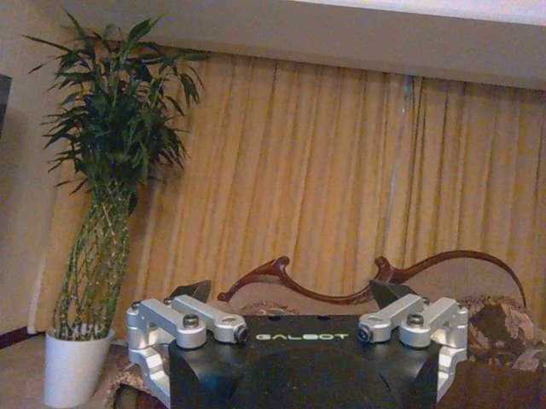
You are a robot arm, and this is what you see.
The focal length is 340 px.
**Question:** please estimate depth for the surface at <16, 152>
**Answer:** Looks like 2.15 meters.

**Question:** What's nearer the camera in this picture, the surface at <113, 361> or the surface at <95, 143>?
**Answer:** The surface at <95, 143> is the nearer one.

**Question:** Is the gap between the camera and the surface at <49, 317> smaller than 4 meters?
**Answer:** yes

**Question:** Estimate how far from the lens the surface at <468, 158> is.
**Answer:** I'd say 2.46 meters.

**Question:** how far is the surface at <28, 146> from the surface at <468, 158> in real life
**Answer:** 3.10 meters or so.

